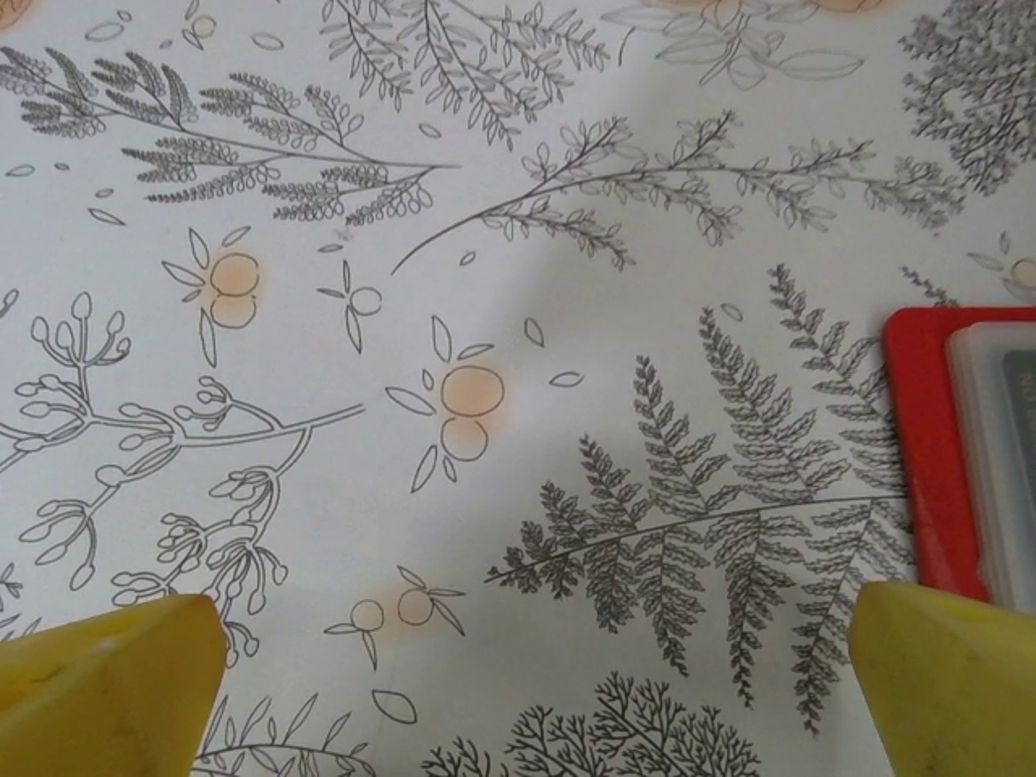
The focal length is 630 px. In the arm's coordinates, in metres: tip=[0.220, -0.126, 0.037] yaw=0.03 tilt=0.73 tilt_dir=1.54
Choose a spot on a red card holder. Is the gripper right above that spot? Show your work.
Red card holder: pixel (918, 332)
Going straight down, the gripper lands at: (527, 609)
Error right in the picture ~ 0.084 m
Error up in the picture ~ 0.054 m
Picture right, in the arm's axes = (cos(yaw), sin(yaw)) = (cos(0.03), sin(0.03)) = (1.000, 0.030)
Picture up, in the arm's axes = (-sin(yaw), cos(yaw)) = (-0.030, 1.000)
Move = error right * picture right + error up * picture up = 0.084 * (1.000, 0.030) + 0.054 * (-0.030, 1.000) = (0.082, 0.057) m
Goal = tip + move = (0.220, -0.126) + (0.082, 0.057) = (0.302, -0.069) m
Length of the move = sqrt(0.082**2 + 0.057**2) = 0.100 m
Lined up (within 0.02 m)? 0.100 >= 0.02, so no
